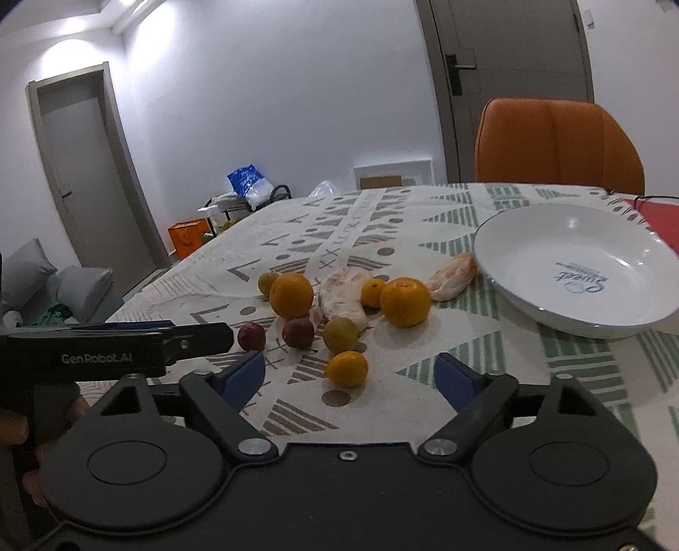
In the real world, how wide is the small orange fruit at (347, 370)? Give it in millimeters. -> approx. 26 mm
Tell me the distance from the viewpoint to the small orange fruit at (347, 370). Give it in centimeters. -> approx. 19.7 cm
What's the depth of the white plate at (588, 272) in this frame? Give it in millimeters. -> approx. 234 mm
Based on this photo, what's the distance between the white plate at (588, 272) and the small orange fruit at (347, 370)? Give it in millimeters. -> approx. 236 mm
